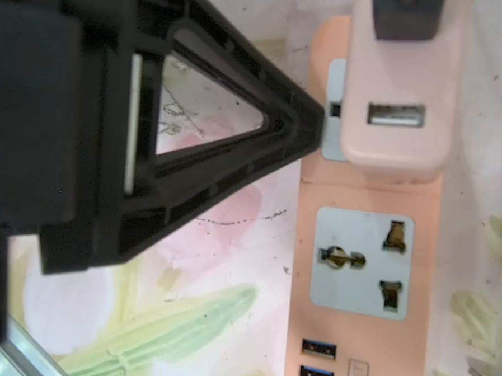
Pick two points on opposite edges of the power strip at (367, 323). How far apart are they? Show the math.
Physical size ≈ 4.8 cm
Edge pixels: (290, 317), (427, 329)
Size in the image = √((427 − 290)² + (329 − 317)²) = 138 px
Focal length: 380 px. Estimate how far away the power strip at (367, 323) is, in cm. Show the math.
Distance = focal length × physical size / size in the image = 380 × 4.8 / 138 = 13.2 cm
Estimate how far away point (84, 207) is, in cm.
7.5
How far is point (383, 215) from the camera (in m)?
0.13
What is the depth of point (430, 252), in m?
0.13
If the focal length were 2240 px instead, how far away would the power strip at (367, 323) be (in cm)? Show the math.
Distance = focal length × physical size / size in the image = 2240 × 4.8 / 138 = 77.9 cm
